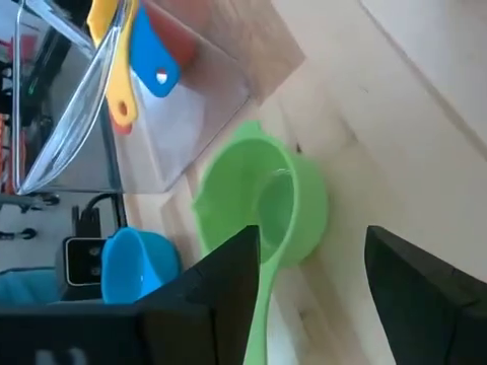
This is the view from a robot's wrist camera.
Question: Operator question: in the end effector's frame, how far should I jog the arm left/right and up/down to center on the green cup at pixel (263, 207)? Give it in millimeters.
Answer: Left by 23 mm, then down by 31 mm

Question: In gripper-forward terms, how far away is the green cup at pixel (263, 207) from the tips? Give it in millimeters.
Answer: 94 mm

